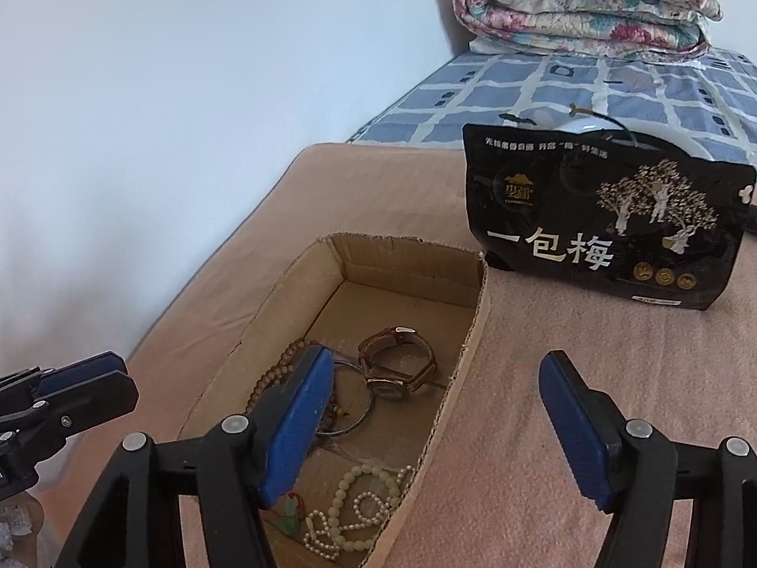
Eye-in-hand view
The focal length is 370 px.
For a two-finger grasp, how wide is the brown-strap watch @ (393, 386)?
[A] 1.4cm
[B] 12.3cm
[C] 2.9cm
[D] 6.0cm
D
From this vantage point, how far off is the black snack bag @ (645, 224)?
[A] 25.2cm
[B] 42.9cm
A
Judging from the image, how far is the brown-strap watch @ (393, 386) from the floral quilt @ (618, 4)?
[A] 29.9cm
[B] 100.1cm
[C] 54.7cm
B
